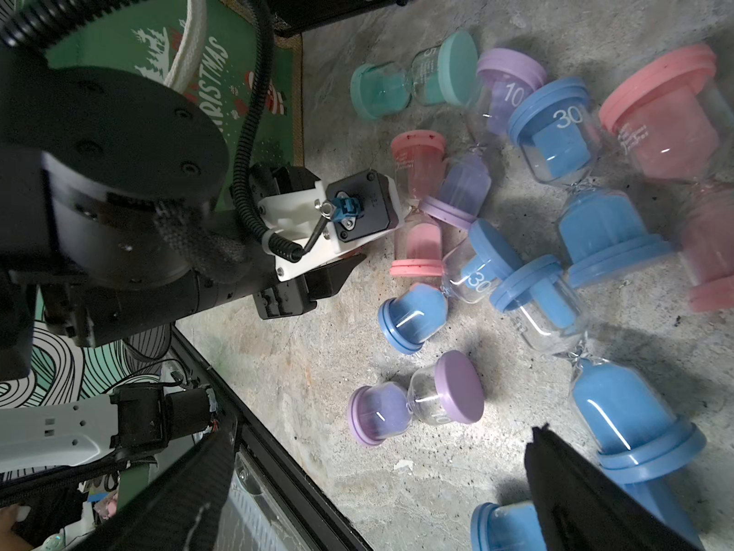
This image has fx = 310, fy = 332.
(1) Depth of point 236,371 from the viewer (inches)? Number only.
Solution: 18.7
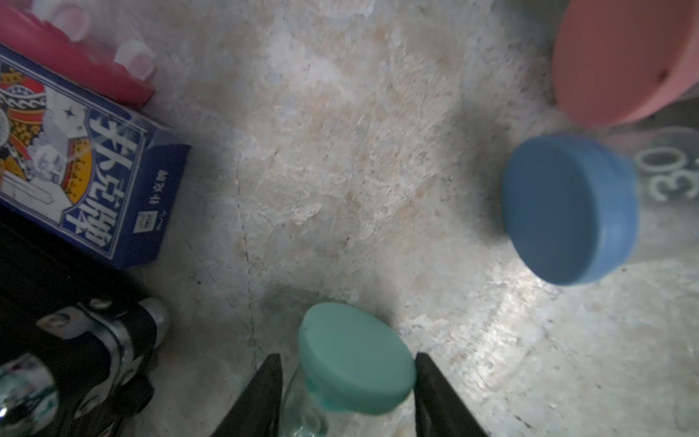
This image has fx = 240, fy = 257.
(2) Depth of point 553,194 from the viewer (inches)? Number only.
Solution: 2.8
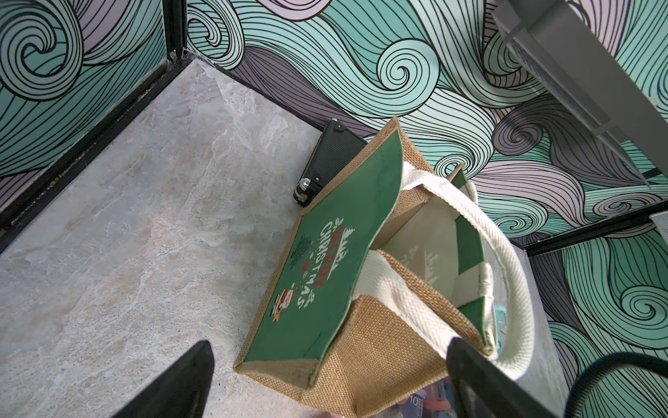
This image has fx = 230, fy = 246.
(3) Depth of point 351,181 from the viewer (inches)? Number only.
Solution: 10.9
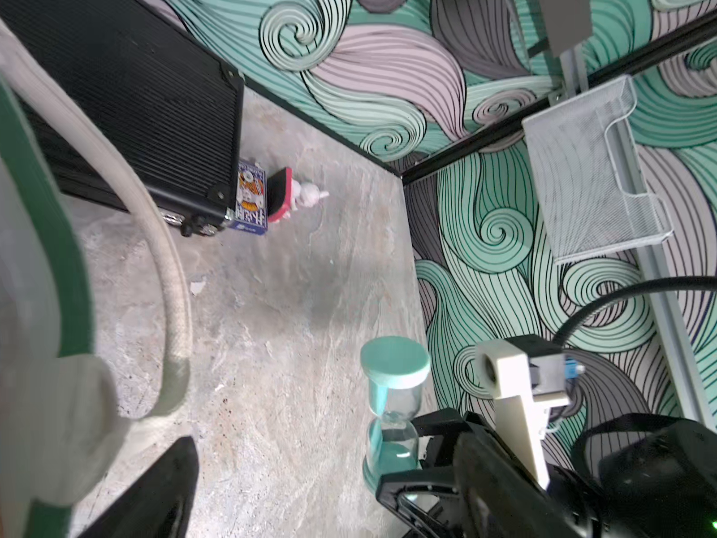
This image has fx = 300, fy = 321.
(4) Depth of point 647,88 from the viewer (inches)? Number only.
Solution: 24.4
